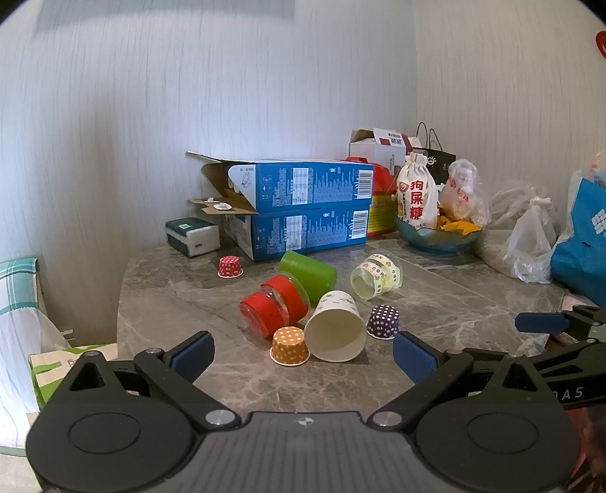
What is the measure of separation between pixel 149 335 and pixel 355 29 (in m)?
1.132

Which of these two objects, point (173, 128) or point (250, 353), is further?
point (173, 128)

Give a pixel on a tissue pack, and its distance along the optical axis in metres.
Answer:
(193, 236), 0.608 metres

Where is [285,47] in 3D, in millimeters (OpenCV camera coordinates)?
(-55, -681, 672)

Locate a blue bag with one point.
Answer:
[583,242]

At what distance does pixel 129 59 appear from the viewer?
0.472 meters

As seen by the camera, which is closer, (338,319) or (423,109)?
(338,319)

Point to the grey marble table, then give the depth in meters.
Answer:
(455, 303), 0.444 meters

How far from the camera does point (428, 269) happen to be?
1.893 ft

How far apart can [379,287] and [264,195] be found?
0.931 feet

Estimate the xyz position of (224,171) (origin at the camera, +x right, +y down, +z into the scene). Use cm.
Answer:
(-21.0, -26.3, 70.8)

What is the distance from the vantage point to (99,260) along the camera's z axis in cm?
62.5

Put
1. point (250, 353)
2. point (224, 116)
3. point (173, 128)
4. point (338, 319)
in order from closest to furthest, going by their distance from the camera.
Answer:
point (338, 319) → point (250, 353) → point (173, 128) → point (224, 116)

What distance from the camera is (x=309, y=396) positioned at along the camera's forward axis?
0.905ft

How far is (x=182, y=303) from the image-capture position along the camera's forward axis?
17.29 inches

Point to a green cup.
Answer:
(309, 269)

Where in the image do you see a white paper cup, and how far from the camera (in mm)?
(337, 326), 311 mm

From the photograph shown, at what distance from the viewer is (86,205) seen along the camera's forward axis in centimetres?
56.0

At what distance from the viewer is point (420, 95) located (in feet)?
3.236

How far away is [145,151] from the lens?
60.3cm

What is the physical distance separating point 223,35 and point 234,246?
61.6cm

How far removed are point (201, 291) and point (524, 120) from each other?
1121 mm
